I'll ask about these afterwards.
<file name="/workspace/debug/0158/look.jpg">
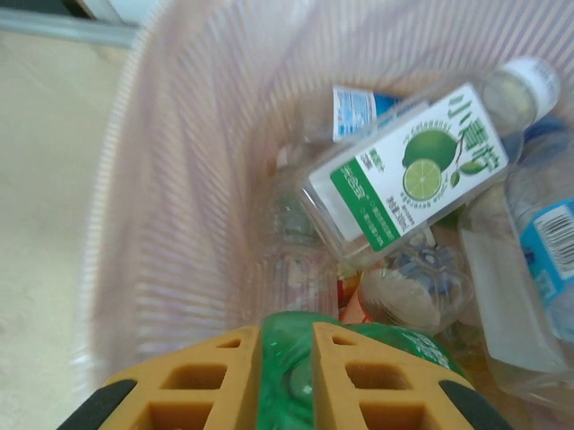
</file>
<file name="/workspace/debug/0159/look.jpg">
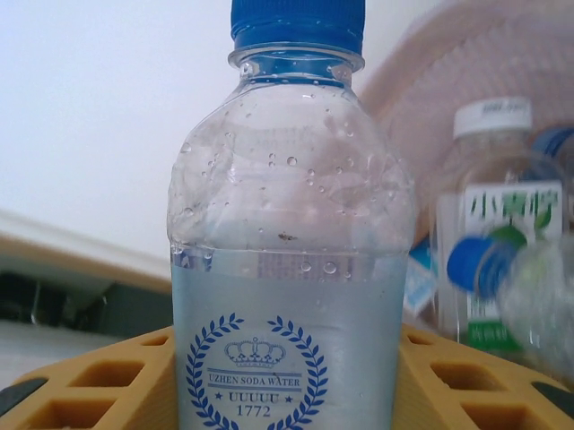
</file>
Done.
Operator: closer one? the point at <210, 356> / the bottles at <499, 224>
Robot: the point at <210, 356>
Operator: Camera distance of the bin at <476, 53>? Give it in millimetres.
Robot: 207 mm
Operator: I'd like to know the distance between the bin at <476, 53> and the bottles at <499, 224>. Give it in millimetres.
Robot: 101 mm
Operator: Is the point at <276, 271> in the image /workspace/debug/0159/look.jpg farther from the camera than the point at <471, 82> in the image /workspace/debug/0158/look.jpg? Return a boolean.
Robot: false
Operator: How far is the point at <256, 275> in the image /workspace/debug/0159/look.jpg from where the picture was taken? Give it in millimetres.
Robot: 71 mm
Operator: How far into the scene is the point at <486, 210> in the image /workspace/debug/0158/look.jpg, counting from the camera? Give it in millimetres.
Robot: 215 mm
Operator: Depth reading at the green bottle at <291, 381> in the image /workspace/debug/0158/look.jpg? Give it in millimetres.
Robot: 122 mm
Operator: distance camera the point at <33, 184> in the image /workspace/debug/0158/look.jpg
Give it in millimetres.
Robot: 516 mm
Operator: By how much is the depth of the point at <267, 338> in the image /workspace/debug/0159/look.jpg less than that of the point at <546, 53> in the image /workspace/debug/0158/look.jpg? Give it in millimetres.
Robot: 132 mm
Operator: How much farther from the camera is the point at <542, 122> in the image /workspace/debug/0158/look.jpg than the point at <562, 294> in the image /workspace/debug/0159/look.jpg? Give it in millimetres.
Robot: 63 mm
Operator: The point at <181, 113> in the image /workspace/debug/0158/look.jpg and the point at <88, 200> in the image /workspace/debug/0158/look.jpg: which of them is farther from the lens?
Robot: the point at <88, 200> in the image /workspace/debug/0158/look.jpg
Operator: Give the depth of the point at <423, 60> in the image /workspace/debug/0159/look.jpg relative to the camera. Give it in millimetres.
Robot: 212 mm
